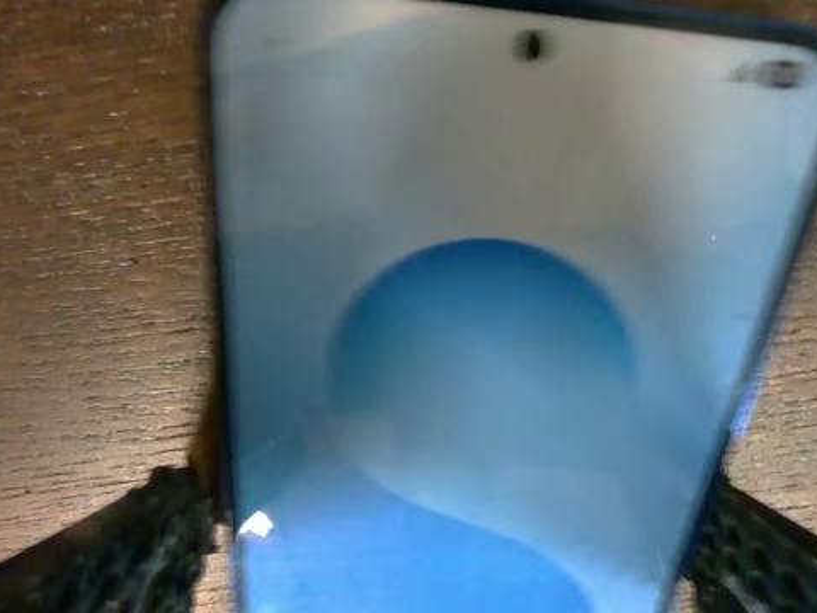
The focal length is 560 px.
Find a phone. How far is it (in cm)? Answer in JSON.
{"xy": [519, 171], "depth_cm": 6.9}
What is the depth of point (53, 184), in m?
0.08
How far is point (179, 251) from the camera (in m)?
0.08
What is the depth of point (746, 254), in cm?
7.4
